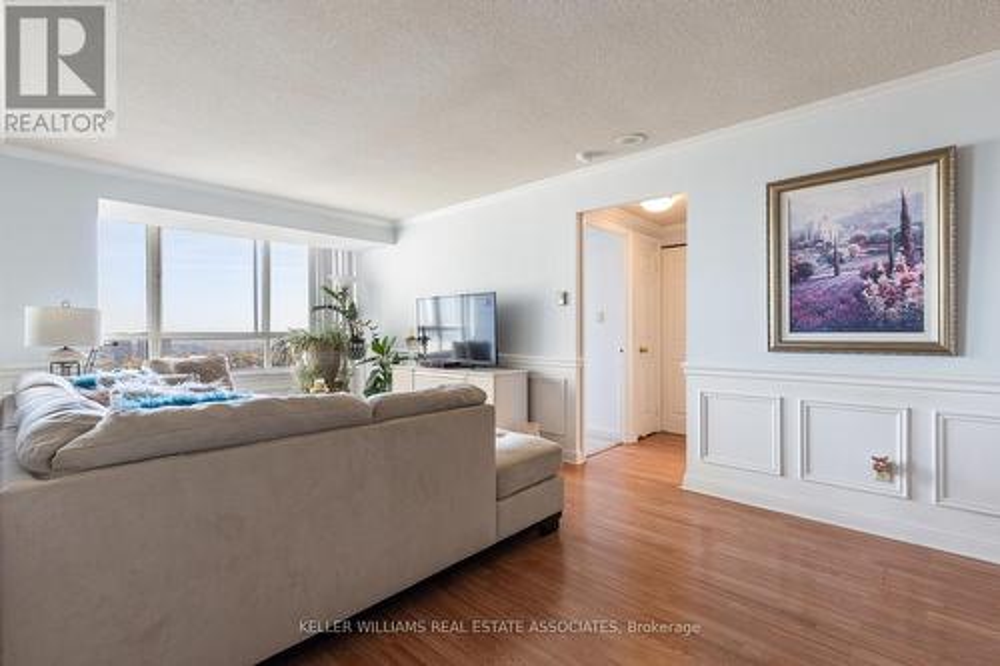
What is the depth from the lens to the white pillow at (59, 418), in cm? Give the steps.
Edges: (82, 392), (15, 460)
Actual size across the view ≈ 25.9 cm
Apparent size = √((82 - 15)² + (460 - 392)²) = 95 px
Focal length ≈ 480 px
Distance from the camera = focal length · actual size / apparent size = 480 · 25.9 / 95 = 130.9 cm
